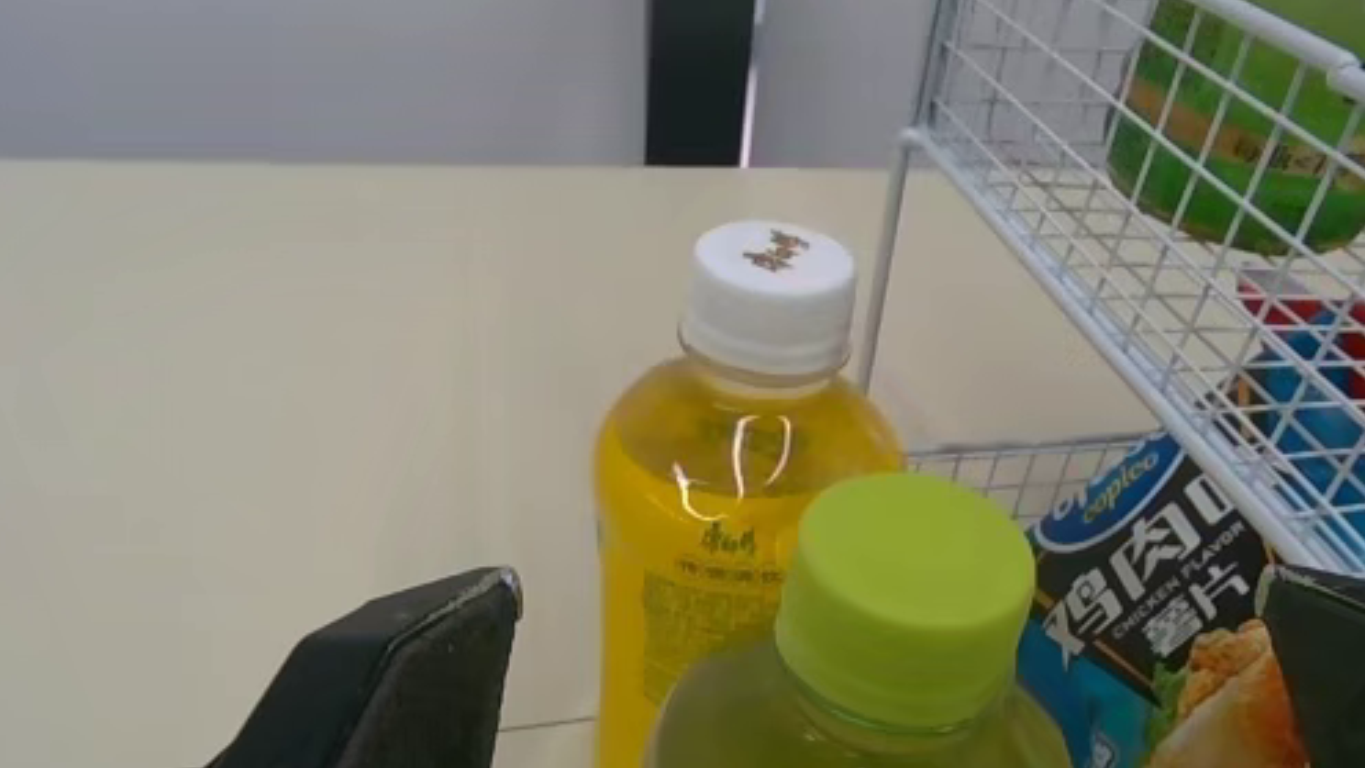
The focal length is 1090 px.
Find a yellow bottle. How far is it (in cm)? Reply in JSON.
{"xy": [722, 444], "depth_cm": 19.6}
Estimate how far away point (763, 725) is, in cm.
14.4
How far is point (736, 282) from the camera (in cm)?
18.3
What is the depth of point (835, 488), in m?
0.139
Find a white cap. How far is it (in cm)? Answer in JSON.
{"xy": [771, 298], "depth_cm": 18.1}
